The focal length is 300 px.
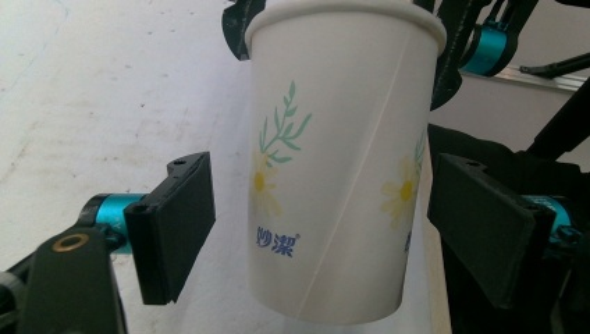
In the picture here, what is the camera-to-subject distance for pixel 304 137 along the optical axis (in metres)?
0.07

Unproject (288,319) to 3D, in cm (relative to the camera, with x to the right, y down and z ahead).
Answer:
(-0.3, 7.8, 15.3)

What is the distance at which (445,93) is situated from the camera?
0.338 ft

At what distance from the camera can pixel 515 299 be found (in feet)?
0.21

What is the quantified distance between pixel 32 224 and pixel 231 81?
155 millimetres

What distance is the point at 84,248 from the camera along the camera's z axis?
59 millimetres

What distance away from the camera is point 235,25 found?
0.310 ft

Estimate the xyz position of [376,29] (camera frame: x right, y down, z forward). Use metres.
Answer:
(0.019, -0.031, 0.070)

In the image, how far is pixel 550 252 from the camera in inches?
2.73

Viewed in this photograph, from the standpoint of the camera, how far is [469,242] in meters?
0.08

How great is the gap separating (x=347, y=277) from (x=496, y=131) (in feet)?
3.49

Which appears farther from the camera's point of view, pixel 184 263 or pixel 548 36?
pixel 548 36

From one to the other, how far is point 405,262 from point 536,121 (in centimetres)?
115.4

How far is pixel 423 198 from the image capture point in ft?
0.62

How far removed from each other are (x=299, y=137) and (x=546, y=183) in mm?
351

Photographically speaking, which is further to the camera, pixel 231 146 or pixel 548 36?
pixel 548 36

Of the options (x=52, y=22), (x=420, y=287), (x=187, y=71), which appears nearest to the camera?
(x=420, y=287)

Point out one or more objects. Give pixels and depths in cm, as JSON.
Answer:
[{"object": "cup", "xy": [334, 173], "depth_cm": 7.3}]
